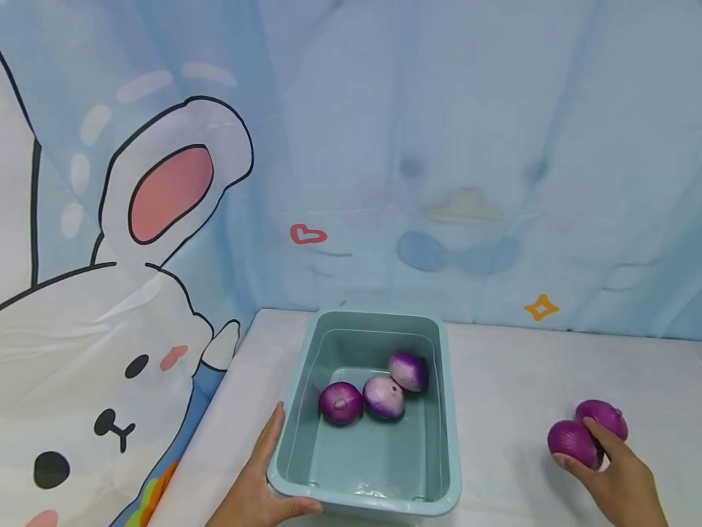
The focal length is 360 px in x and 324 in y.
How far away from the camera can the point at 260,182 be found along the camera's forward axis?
603 mm

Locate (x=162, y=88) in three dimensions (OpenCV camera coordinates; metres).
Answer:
(-0.240, -0.248, 0.455)

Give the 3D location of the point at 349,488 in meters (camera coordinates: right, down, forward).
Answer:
(-0.003, 0.385, 0.553)

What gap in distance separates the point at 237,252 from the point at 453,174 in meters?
0.443

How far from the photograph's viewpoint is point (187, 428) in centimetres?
61.4

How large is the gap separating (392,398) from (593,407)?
331 millimetres

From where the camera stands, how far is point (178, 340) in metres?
0.580

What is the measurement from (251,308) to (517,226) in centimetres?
60.3

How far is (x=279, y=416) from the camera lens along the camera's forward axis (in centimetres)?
47.0

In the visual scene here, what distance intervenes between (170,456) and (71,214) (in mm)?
439

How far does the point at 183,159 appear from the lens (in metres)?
0.515

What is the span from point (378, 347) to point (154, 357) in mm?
379

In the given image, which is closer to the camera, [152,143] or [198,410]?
[152,143]

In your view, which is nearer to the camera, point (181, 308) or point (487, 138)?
point (487, 138)

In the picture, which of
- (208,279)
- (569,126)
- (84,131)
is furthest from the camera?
(208,279)

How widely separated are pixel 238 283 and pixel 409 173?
1.440ft

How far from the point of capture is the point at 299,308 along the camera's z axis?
901mm

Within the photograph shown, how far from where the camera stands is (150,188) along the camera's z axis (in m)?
0.479

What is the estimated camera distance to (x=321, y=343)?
0.634m

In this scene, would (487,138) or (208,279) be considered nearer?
(487,138)

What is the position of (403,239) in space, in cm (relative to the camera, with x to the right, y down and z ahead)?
(10.0, -5.0, 68.1)

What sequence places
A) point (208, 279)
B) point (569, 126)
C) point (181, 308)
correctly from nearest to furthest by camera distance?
point (569, 126) → point (181, 308) → point (208, 279)

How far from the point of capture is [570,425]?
514 millimetres
